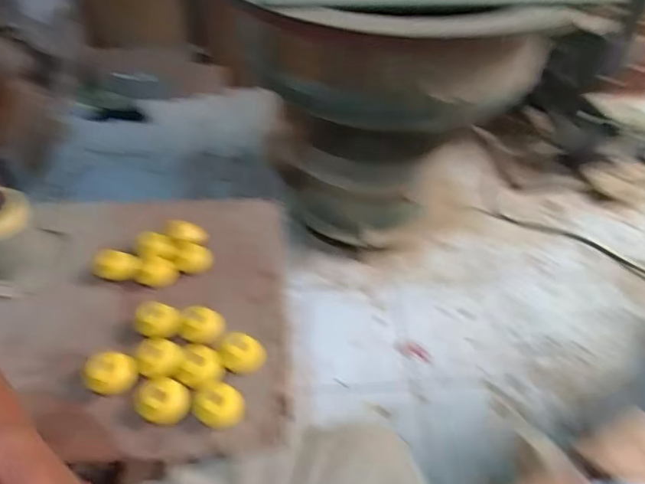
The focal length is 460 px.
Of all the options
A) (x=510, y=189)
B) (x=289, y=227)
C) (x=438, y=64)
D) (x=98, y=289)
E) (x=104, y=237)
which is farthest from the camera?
(x=510, y=189)

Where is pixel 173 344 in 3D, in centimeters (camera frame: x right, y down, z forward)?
(-18.4, 12.6, 56.0)

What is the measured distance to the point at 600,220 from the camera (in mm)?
1543

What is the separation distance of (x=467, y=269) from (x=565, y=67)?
735 millimetres

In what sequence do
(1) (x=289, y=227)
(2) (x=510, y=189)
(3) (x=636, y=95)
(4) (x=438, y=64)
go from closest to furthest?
(4) (x=438, y=64) → (1) (x=289, y=227) → (2) (x=510, y=189) → (3) (x=636, y=95)

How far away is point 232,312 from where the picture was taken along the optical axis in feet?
2.101

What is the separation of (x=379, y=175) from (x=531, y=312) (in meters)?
0.572

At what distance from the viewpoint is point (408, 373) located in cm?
112.3

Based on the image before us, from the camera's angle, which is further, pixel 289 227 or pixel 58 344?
pixel 289 227

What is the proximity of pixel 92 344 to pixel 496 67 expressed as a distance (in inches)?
31.36

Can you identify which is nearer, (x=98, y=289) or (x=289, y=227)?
(x=98, y=289)

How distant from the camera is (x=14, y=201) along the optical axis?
633 millimetres

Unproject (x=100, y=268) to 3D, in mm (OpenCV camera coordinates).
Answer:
(-314, 37, 640)

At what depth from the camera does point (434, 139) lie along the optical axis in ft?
3.334

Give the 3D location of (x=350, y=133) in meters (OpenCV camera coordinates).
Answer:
(0.062, -0.248, 1.056)

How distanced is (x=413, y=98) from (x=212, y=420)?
69.0 cm

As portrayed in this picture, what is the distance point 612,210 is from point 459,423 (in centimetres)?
96.1

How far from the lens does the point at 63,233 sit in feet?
2.399

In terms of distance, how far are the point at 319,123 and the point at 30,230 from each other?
2.045 ft

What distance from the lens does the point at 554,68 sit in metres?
1.506

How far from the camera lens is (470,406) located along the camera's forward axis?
42.41 inches

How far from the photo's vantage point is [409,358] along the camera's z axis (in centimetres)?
114.8

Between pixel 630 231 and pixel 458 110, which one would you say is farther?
pixel 630 231
